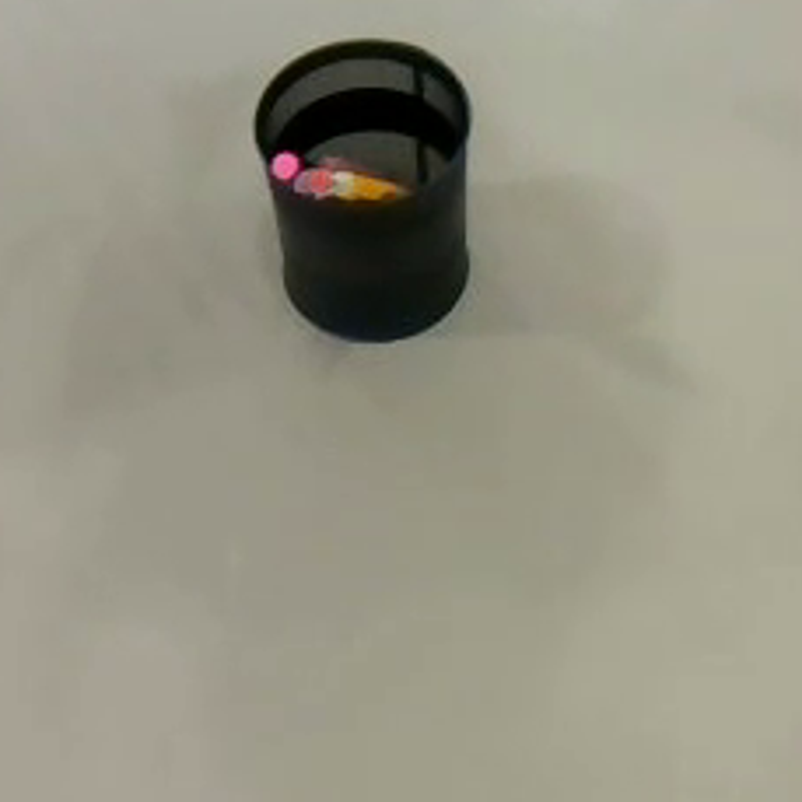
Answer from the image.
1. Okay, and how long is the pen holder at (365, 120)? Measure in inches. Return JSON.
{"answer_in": 4.9}
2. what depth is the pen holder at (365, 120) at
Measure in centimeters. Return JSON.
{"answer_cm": 50.4}
